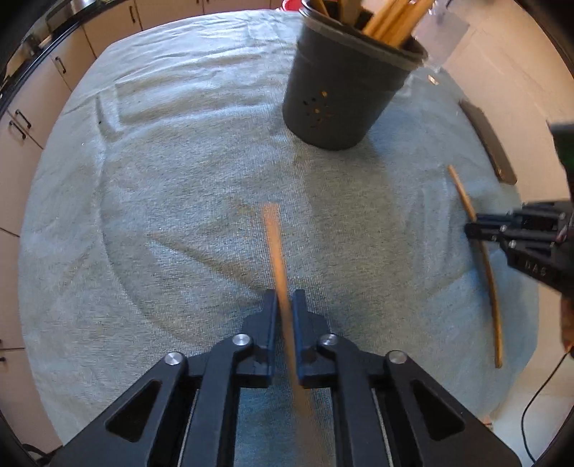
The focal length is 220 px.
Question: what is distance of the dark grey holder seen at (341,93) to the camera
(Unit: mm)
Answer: 106 mm

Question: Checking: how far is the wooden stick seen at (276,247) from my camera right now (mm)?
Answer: 136 mm

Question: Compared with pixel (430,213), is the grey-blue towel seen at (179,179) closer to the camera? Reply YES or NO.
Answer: YES

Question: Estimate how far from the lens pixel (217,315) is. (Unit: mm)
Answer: 121 mm

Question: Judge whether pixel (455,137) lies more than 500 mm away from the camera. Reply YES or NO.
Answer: NO

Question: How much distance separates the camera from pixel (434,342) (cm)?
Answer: 13.1 cm

